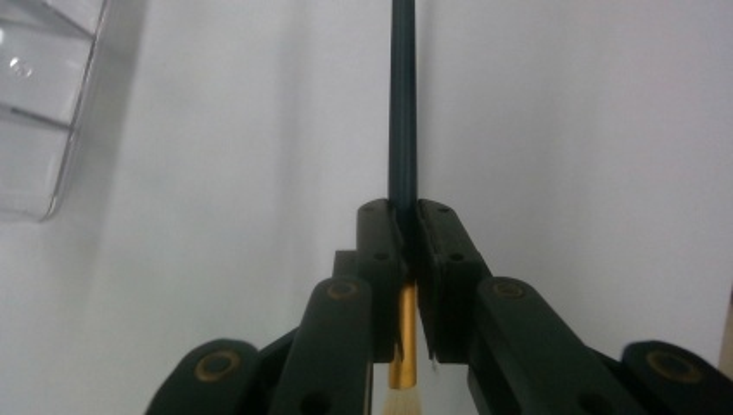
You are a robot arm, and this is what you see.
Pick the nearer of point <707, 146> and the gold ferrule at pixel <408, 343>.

The gold ferrule at pixel <408, 343>

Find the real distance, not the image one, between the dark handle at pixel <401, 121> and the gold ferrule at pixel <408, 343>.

Approximately 6.5cm

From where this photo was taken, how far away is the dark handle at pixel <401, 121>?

Approximately 11.7cm

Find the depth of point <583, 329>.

Approximately 16.6cm

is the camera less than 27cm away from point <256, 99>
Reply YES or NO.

YES

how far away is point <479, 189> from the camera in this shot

Approximately 16.7cm

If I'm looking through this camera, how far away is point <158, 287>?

Approximately 16.2cm

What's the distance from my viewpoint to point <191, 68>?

Approximately 16.6cm

